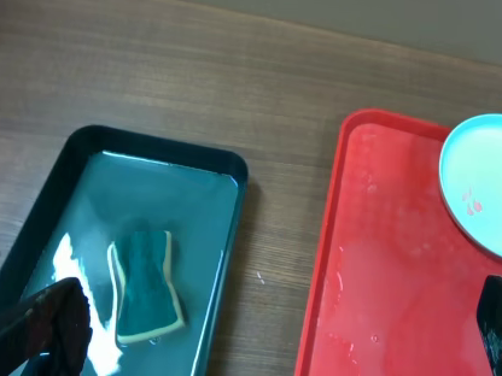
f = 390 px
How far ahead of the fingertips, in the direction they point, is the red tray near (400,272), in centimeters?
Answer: ~24.1 cm.
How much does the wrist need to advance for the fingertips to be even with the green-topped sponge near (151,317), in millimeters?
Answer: ~165 mm.
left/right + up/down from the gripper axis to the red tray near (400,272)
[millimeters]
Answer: 120 mm to the right, 211 mm down.
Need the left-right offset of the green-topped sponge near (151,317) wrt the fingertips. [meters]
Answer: 0.111 m to the left.
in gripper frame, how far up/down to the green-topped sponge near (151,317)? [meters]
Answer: 0.191 m down.
